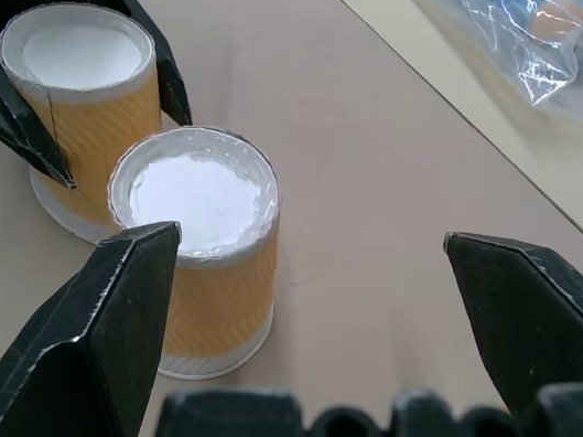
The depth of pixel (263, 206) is 14.9 cm.
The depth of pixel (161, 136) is 15.1 cm.
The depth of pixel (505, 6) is 38.0 cm.
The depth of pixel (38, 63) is 16.3 cm.
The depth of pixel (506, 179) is 29.9 cm.
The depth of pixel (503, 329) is 8.1 cm.
